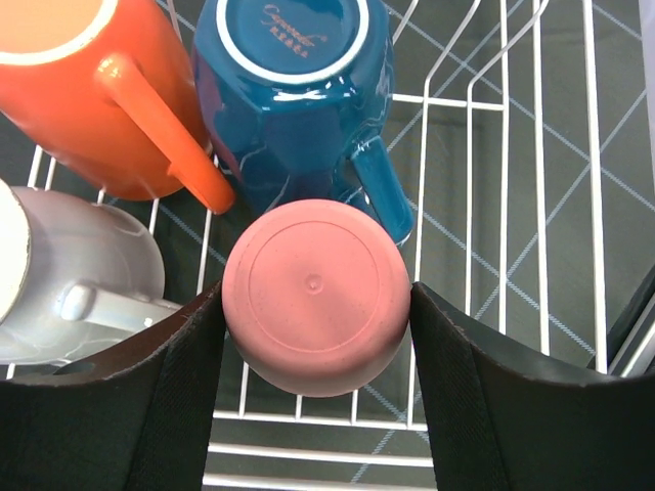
Would a move to the left bring the gripper in line with the white mug at 83,265? (Y/N)
Y
What's the depth to the blue mug at 294,74 (inches)? Roughly is fine.
5 inches
Left or right: where is the orange mug at 96,76 relative to the jaws?
left
what's the forward distance to the orange mug at 96,76 from the fingertips along the tool axis
(in inches) Roughly is fine.
2 inches
The gripper needs to line up with the dish rack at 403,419; what side-to-side move does that take (inches)? Roughly is fine.
right 2 inches
